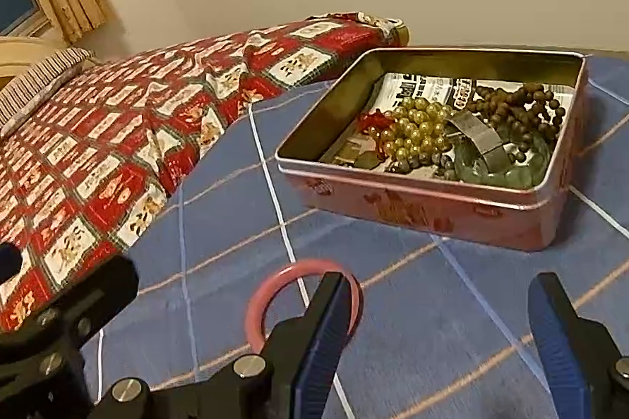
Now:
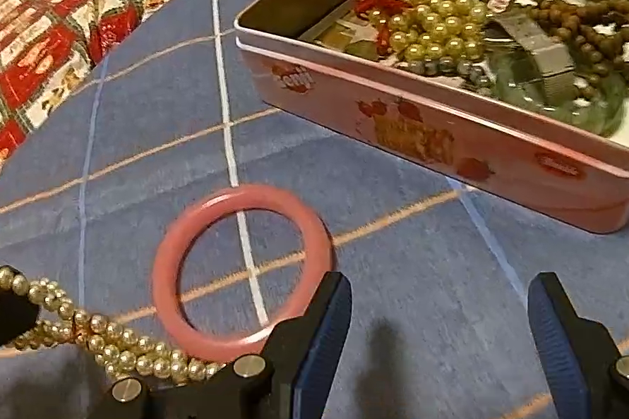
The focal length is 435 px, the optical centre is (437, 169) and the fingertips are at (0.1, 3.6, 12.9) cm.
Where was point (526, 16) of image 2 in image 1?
[471, 112]
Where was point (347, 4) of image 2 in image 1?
[353, 125]
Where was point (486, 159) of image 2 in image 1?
[447, 217]
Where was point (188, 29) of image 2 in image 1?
[241, 161]
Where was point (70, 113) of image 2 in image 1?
[160, 232]
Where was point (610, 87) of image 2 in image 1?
[537, 148]
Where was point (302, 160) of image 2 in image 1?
[335, 239]
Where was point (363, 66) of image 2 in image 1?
[359, 173]
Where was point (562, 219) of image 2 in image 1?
[506, 247]
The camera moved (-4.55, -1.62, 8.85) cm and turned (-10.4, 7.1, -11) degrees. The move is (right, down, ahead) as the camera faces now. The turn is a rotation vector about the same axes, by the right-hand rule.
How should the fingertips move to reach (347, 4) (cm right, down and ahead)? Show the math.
In image 1: (353, 125)
Lens distortion: too large to triangulate
Estimated depth ≈ 26.2 cm
Right of the camera ≈ -5.8 cm
Down from the camera ≈ -10.7 cm
Offset = (right, down, depth) - fingertips = (-5.8, -10.7, 26.2) - (0.1, 3.6, 12.9) = (-5.9, -14.3, 13.3) cm
Between the fingers? no
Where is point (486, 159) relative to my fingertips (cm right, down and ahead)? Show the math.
In image 1: (447, 217)
Lens distortion: small
Without the rotation = (447, 217) rotated by (10.4, -7.1, 11) degrees = (391, 134)
Shift in x = 391 - 486 = -95 px
Pixels from centre = 391 - 437 = -46 px
Depth = (focal length · move right - pixels from centre · move ahead) / shift = (435 · (-4.55) - (-46) · 8.85) / (-95) = (-1979.25 - (-407.1)) / (-95) = -1572.15 / (-95) = 16.5 cm
Right of the camera = (x - centre x) · depth / focal length = (486 - 437) · 16.5 / 435 = 1.9 cm
Down from the camera = (y - centre y) · depth / focal length = (159 - 169) · 16.5 / 435 = -0.4 cm
Offset = (right, down, depth) - fingertips = (1.9, -0.4, 16.5) - (0.1, 3.6, 12.9) = (1.8, -4.0, 3.6) cm
Between the fingers? no
